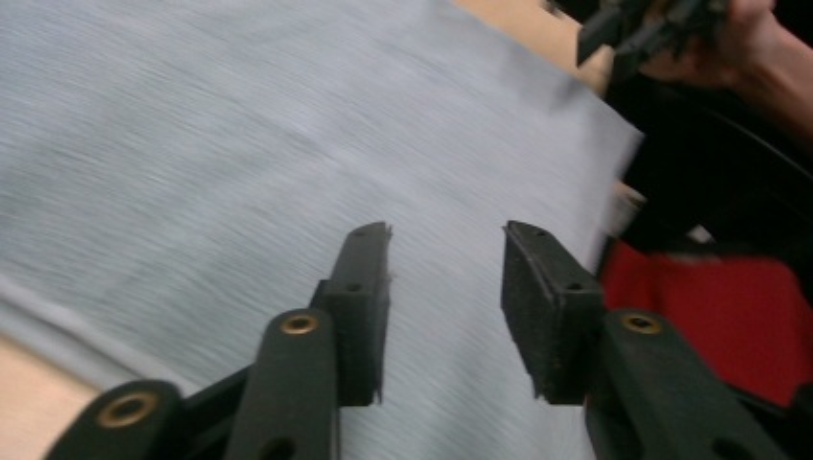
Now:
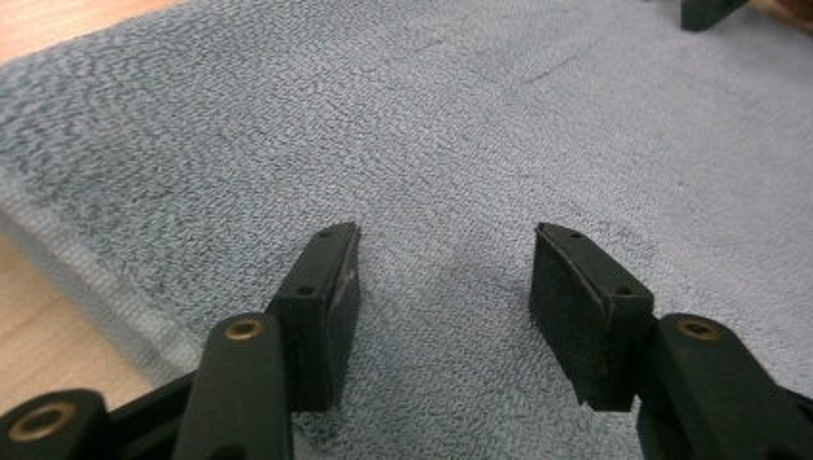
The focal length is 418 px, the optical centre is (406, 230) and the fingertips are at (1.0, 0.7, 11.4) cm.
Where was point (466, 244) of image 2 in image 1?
[275, 199]
